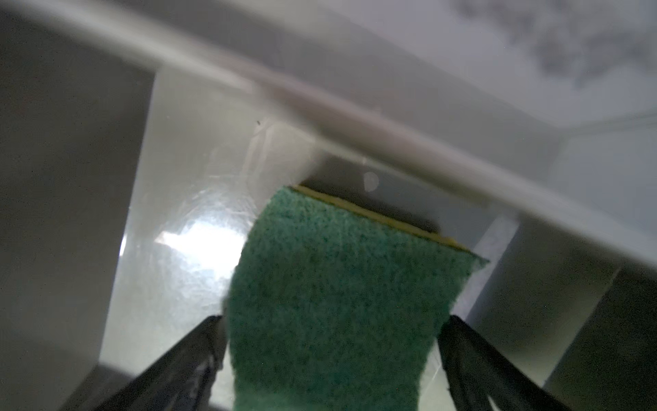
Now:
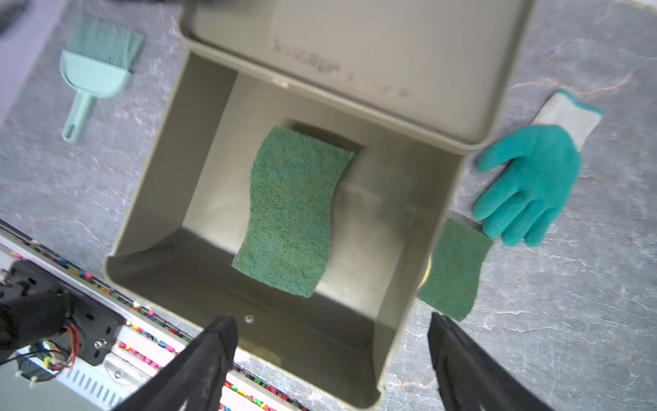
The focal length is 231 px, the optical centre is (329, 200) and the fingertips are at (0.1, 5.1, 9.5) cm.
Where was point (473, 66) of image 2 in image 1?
out of view
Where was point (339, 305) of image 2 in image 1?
out of view
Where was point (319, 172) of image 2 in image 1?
[403, 310]
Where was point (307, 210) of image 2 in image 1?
[373, 390]
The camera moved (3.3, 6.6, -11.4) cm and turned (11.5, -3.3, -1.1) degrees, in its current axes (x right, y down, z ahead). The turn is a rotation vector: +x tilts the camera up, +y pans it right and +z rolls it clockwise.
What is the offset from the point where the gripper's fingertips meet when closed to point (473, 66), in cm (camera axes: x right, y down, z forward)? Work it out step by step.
In image 1: out of view, so can't triangulate
Depth ≈ 13.6 cm
Right of the camera ≈ 8.5 cm
Down from the camera ≈ -7.4 cm
Offset = (right, down, depth) - fingertips = (8.5, -7.4, 13.6) - (0.1, 5.1, 9.5) = (8.4, -12.5, 4.1) cm
Between the fingers? no
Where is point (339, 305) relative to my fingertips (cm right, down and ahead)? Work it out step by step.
In image 1: out of view, so can't triangulate
Depth ≈ 19.3 cm
Right of the camera ≈ 0.9 cm
Down from the camera ≈ 8.2 cm
Offset = (right, down, depth) - fingertips = (0.9, 8.2, 19.3) - (0.1, 5.1, 9.5) = (0.8, 3.1, 9.8) cm
Between the fingers? no
